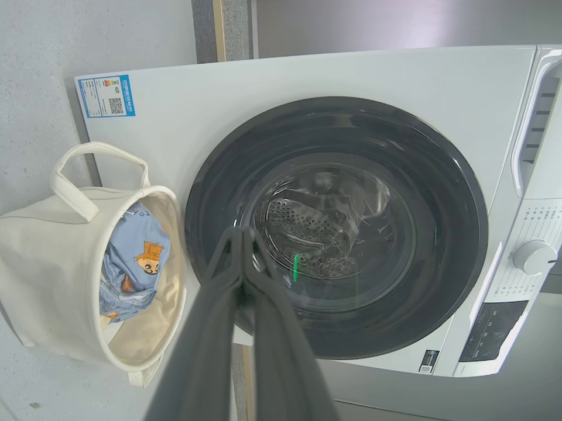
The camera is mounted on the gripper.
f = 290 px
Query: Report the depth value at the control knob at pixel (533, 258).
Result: about 48.3 centimetres
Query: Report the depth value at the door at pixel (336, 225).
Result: about 55.2 centimetres
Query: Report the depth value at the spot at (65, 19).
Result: about 44.6 centimetres
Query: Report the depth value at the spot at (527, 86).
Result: about 38.9 centimetres
